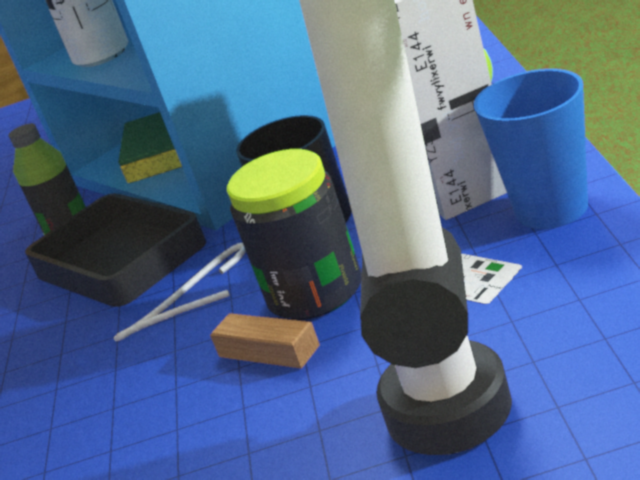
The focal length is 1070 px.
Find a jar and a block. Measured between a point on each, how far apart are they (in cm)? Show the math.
Jar: pixel (294, 234), depth ~ 85.1 cm
Block: pixel (265, 340), depth ~ 84.5 cm
Offset in the image plane ~ 8.7 cm
Depth offset = 85.1 - 84.5 = 0.6 cm
Distance = sqrt(offset in the image plane**2 + depth offset**2) = sqrt(8.7**2 + 0.6**2) = 8.7 cm
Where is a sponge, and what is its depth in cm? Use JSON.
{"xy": [147, 149], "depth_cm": 119.7}
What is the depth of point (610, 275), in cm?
83.1
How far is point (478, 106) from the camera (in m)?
0.894
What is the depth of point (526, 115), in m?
0.931
